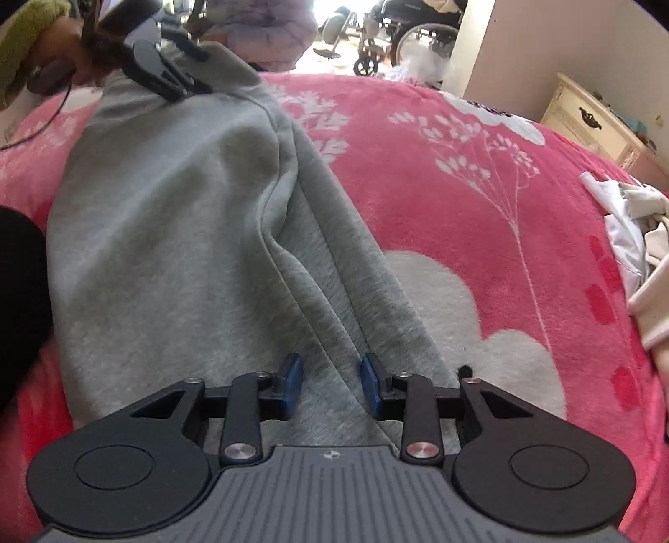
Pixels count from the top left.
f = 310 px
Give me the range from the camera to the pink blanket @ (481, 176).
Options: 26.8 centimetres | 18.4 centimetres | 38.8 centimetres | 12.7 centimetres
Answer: 26.8 centimetres
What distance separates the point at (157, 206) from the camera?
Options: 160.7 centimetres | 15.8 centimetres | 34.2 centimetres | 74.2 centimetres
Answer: 15.8 centimetres
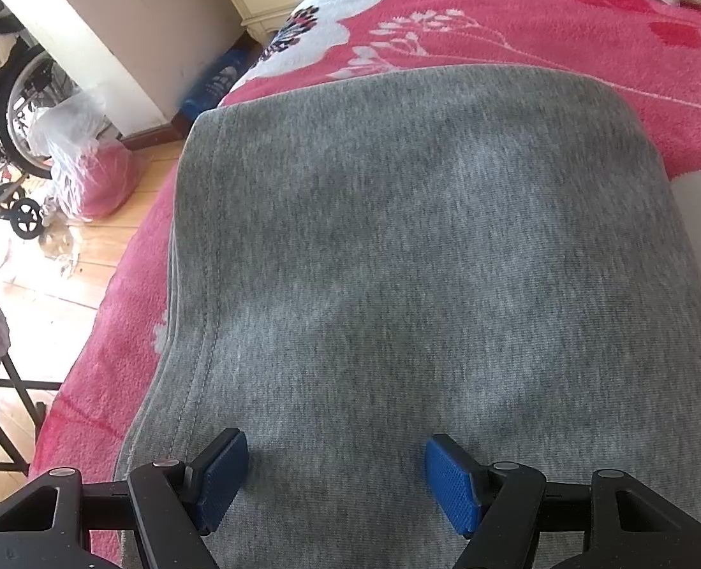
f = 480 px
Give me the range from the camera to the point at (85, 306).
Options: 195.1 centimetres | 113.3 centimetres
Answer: 113.3 centimetres
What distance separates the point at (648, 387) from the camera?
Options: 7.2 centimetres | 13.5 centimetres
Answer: 13.5 centimetres
